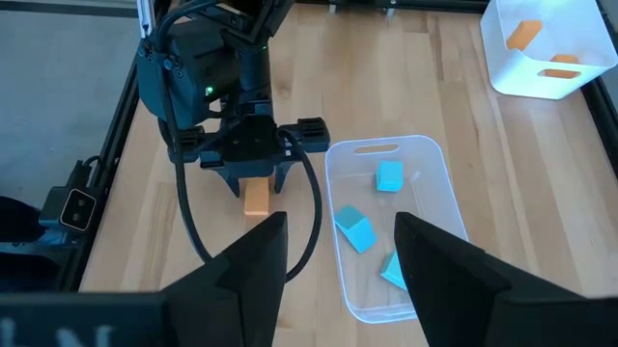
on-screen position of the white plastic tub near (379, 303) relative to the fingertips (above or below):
Below.
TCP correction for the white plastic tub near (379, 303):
Right 75 mm; down 225 mm.
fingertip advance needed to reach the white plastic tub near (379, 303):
198 mm.
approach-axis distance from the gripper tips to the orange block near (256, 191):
283 mm.
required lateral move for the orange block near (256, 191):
Left.
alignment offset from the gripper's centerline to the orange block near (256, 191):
Left 79 mm; down 116 mm.
